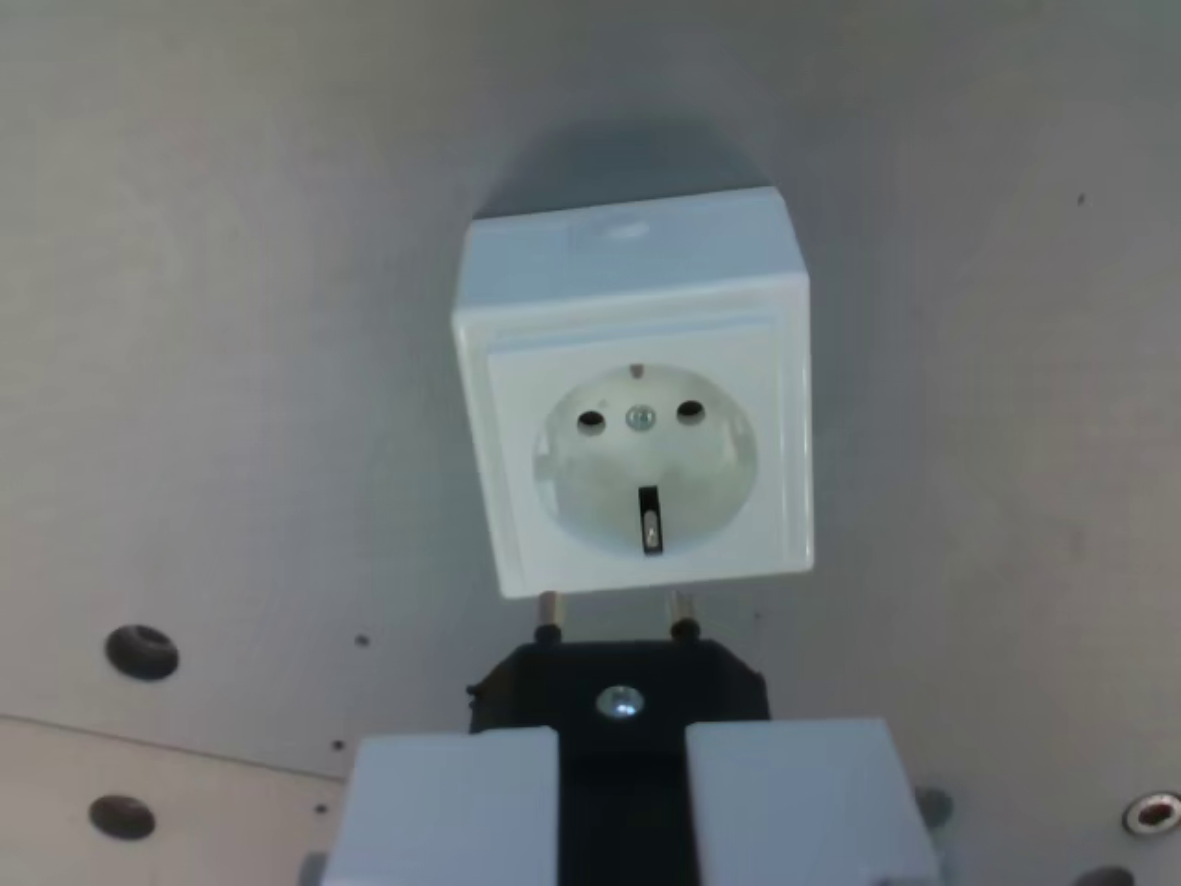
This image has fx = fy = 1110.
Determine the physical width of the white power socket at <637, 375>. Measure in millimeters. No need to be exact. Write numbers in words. fifty-nine millimetres
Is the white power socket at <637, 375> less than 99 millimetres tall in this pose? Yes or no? yes
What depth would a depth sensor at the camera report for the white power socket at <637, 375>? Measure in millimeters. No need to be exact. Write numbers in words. one hundred ninety-four millimetres
